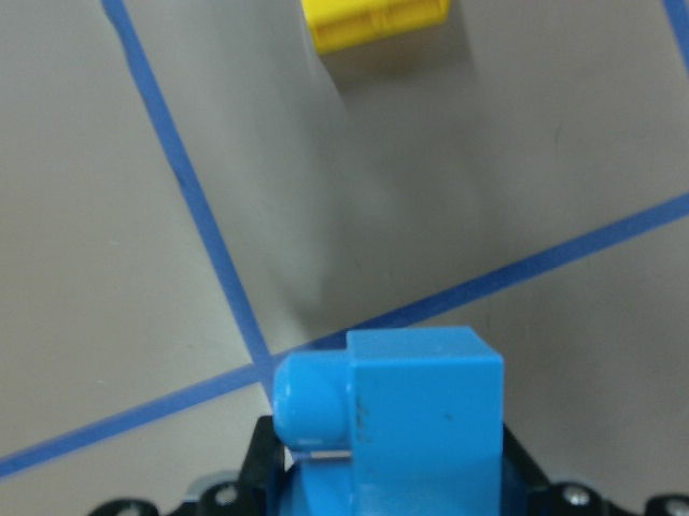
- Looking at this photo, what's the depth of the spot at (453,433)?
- In this image, the depth of the spot at (453,433) is roughly 5.1 inches.
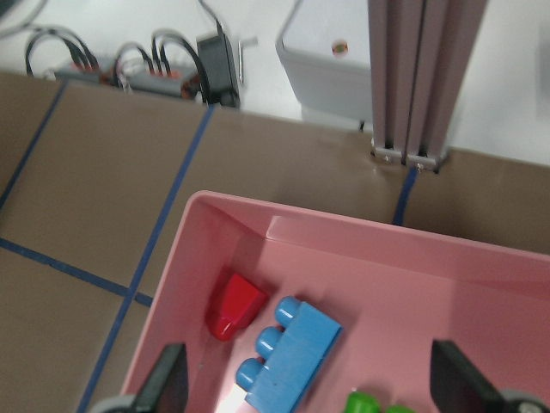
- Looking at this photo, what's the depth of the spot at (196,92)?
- In this image, the depth of the spot at (196,92) is roughly 23.0 inches.
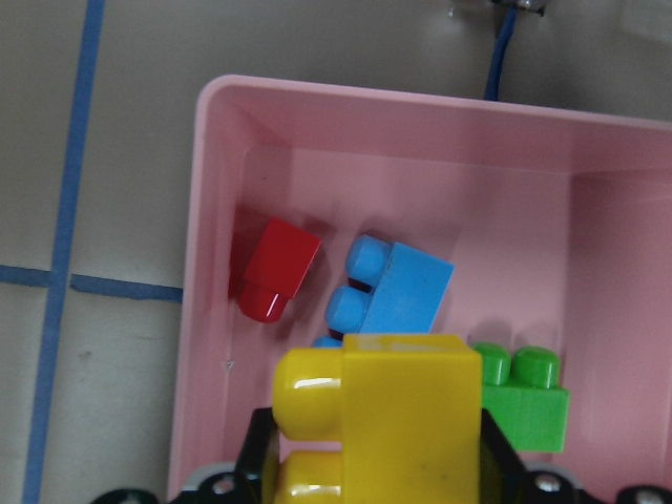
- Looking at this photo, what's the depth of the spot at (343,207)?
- In this image, the depth of the spot at (343,207) is roughly 11.1 inches.
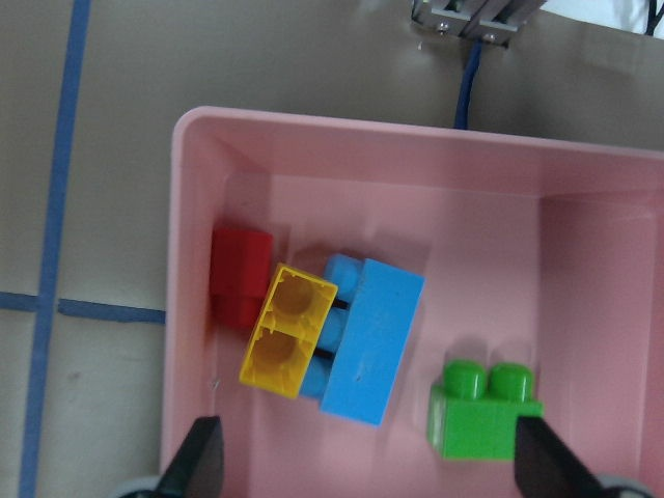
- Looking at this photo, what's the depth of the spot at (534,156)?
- In this image, the depth of the spot at (534,156) is roughly 10.1 inches.
